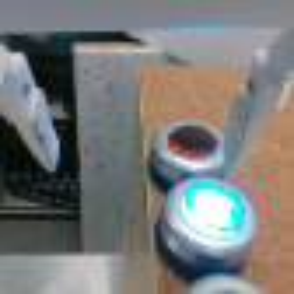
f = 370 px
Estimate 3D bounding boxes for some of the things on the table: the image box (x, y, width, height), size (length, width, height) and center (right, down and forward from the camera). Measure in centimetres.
round silver push light: [158, 178, 101, 95], [6.3, 5.8, 4.4], [4.1, 6.0, 26.2] cm

